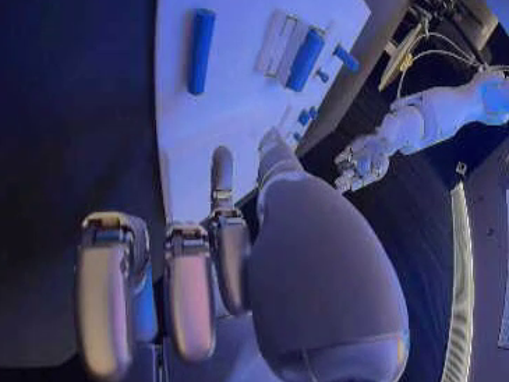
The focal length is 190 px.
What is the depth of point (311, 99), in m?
0.347
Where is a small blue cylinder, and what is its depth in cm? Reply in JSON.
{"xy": [301, 67], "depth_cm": 19.0}
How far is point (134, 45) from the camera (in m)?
0.084
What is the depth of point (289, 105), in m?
0.298
